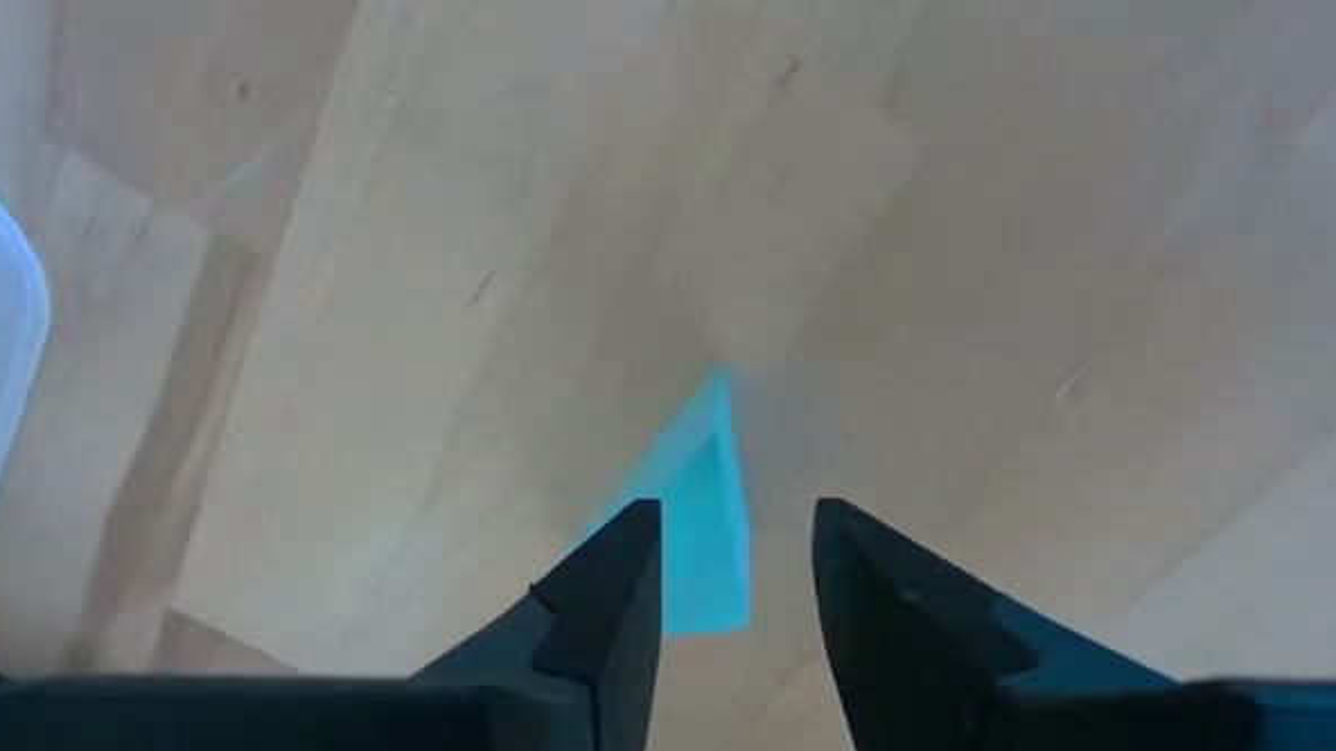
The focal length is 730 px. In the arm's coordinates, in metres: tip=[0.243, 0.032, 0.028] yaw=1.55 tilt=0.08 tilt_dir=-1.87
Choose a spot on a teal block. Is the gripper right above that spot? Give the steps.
Teal block: at (700, 510)
Where the gripper would land: (731, 436)
Gap right in the picture: about -0.007 m
Gap up in the picture: about -0.018 m
Picture right, in the arm's axes = (cos(yaw), sin(yaw)) = (cos(1.55), sin(1.55)) = (0.021, 1.000)
Picture up, in the arm's axes = (-sin(yaw), cos(yaw)) = (-1.000, 0.021)
Move = gap right * picture right + gap up * picture up = -0.007 * (0.021, 1.000) + (-0.018) * (-1.000, 0.021) = (0.018, -0.007) m
New position = tip + move = (0.243, 0.032) + (0.018, -0.007) = (0.261, 0.025) m
Length of the move = sqrt(0.018^2 + (-0.007)^2) = 0.019 m
Lined up (within 0.02 m)? 0.019 < 0.02, so yes
